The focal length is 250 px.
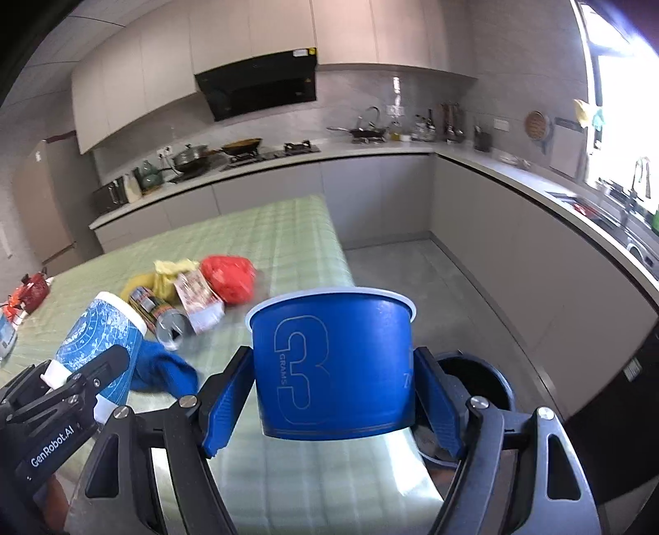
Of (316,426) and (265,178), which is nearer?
(316,426)

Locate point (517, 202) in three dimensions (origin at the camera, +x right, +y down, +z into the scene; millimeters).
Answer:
(907, -394, 947)

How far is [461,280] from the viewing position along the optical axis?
160.6 centimetres

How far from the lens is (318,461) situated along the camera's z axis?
0.172 metres

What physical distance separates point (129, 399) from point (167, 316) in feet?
0.408

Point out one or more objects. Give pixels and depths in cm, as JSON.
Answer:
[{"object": "dark round trash bin", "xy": [474, 379], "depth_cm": 44.3}, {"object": "blue paper bowl", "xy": [332, 362], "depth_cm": 8.2}]

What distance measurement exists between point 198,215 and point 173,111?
3.489 ft

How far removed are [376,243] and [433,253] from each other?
18.80 inches

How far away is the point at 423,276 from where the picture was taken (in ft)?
5.549

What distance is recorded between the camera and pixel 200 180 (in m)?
1.501

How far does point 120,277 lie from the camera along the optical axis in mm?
455

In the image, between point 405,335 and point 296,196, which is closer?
point 405,335

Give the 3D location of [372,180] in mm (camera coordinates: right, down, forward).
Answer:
(292, -733, 1685)

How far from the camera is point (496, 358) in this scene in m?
1.097

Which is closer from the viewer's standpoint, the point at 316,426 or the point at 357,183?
the point at 316,426

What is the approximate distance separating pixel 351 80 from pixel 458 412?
231.9 cm

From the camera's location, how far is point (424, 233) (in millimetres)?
2024

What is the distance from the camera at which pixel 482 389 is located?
0.431 metres
